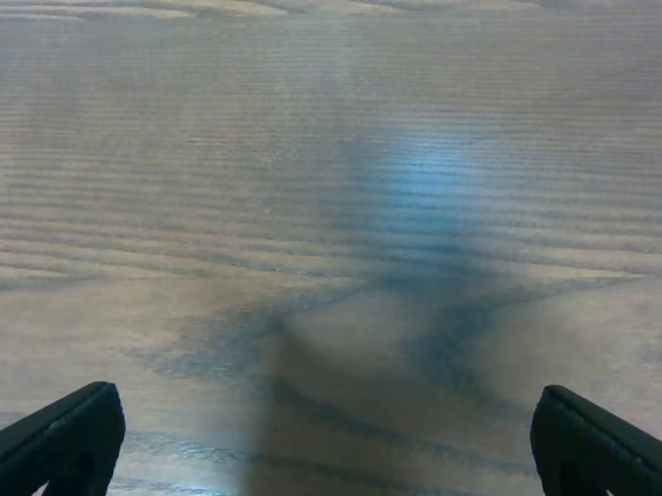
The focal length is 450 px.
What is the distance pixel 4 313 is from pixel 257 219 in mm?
127

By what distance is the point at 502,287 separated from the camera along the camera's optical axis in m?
0.206

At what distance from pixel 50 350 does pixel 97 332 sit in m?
0.022

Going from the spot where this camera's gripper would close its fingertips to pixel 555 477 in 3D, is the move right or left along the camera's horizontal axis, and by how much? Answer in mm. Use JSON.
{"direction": "right", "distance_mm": 46}

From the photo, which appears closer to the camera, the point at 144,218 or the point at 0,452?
the point at 0,452

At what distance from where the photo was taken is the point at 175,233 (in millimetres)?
222

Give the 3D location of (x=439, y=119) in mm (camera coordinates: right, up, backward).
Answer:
(59, 71, -246)

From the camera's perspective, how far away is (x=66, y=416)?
0.076 meters

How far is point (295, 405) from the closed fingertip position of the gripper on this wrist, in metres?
0.098

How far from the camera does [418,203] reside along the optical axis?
0.225 metres

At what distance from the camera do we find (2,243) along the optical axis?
22.2 centimetres

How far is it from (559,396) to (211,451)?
142mm

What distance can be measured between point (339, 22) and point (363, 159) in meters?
0.104

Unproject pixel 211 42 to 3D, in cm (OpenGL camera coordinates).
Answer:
(-7.4, 12.9, -27.7)

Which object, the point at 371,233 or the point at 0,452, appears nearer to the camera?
the point at 0,452

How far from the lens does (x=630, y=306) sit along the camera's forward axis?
0.657ft

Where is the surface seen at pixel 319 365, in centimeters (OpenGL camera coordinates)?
(-0.5, -5.1, -19.3)

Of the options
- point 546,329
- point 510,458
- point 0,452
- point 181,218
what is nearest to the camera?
point 0,452

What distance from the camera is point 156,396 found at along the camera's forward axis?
19.0cm

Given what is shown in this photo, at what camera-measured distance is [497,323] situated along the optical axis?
199 mm

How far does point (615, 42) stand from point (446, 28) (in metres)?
0.099

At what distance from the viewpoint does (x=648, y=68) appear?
0.842 feet

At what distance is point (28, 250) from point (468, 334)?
217 mm

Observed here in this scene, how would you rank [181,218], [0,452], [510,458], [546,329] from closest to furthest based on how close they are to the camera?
[0,452]
[510,458]
[546,329]
[181,218]

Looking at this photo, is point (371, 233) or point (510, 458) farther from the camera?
point (371, 233)

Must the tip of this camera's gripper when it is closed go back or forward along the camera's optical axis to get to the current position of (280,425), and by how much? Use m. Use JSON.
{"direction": "forward", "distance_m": 0.089}

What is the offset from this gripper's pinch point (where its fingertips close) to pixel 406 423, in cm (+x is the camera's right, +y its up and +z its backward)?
(3.3, -3.8, -8.8)
